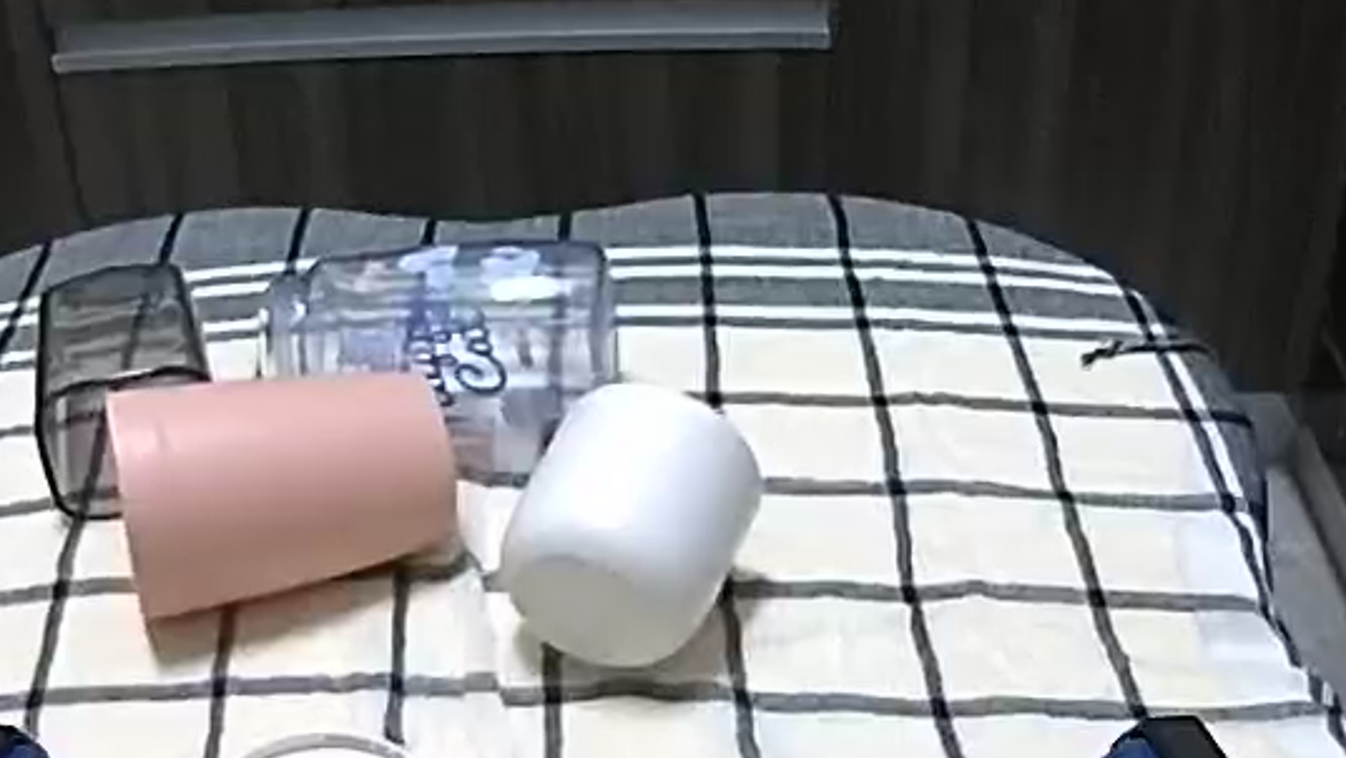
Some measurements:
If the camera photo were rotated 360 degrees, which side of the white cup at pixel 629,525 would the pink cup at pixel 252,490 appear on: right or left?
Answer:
Left
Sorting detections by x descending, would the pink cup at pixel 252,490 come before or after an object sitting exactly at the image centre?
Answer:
After
